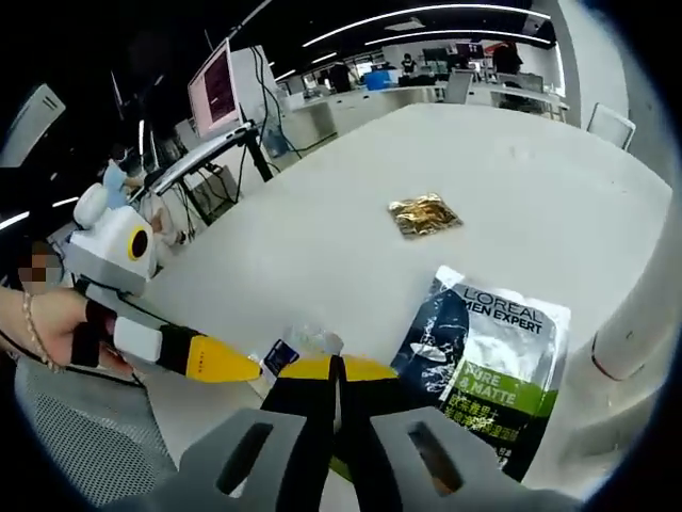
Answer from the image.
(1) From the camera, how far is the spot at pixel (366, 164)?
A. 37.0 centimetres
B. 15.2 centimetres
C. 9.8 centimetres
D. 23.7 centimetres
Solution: A
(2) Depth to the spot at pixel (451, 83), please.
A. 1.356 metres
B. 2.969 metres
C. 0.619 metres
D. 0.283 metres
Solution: A
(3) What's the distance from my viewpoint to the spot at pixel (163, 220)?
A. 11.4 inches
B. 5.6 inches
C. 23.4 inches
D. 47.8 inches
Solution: D
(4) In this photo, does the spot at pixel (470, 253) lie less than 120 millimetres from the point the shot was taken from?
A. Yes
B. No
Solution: B
